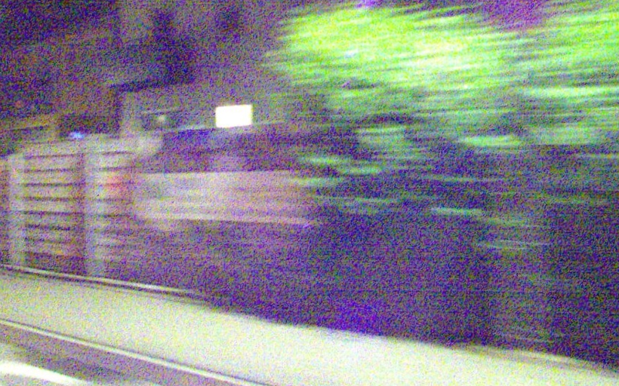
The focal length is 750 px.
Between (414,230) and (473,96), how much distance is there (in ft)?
4.12

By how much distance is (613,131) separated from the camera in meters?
5.39

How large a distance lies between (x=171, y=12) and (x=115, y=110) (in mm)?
3501

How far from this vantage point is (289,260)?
7.65 metres

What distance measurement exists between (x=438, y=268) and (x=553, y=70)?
1.82m

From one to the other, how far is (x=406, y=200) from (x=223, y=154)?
2501mm

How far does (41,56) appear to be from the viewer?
1167 inches

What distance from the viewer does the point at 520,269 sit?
233 inches

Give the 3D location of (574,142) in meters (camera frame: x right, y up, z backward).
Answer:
(1.98, 0.37, -5.60)

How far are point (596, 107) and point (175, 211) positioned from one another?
5069mm

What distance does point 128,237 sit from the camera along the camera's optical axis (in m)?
9.59

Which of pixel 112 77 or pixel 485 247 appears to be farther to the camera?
pixel 112 77

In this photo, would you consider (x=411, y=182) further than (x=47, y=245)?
No

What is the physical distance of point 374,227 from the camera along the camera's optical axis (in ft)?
22.7

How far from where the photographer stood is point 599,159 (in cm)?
547

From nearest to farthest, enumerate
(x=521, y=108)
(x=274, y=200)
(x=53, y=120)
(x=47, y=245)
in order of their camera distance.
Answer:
1. (x=521, y=108)
2. (x=274, y=200)
3. (x=47, y=245)
4. (x=53, y=120)

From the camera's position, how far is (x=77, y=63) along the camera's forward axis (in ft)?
86.1

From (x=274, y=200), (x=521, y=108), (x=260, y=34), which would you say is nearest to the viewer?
(x=521, y=108)

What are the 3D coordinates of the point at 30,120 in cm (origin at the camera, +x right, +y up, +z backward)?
(-1038, 264, -2804)

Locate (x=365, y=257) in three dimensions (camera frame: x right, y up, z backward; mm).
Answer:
(502, -558, -6736)

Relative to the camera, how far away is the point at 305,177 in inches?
292

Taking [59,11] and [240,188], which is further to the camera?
[59,11]

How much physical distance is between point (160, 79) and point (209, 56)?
4.74ft
